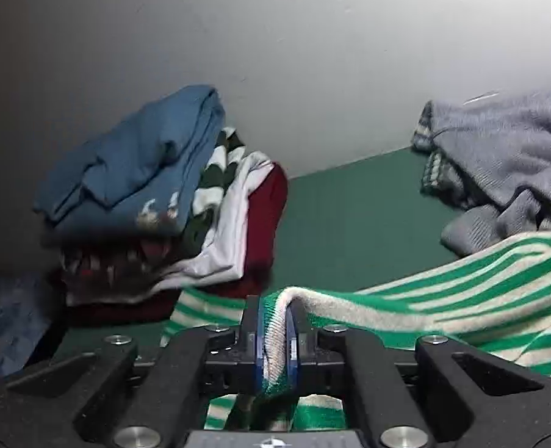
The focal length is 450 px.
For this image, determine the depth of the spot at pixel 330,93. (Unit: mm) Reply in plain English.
The spot at pixel 330,93 has a depth from the camera of 507 mm.
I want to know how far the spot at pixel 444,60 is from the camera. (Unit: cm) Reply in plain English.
The spot at pixel 444,60 appears at a camera distance of 44.9 cm.
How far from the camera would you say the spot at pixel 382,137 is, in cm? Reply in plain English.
Looking through the camera, the spot at pixel 382,137 is about 52.6 cm away.
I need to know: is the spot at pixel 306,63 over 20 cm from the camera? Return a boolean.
true
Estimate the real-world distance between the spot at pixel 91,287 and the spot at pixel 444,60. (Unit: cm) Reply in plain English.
Measured in 3D, the distance from the spot at pixel 91,287 to the spot at pixel 444,60 is 47.3 cm.
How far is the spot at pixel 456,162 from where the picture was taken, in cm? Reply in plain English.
The z-distance from the camera to the spot at pixel 456,162 is 38.8 cm.
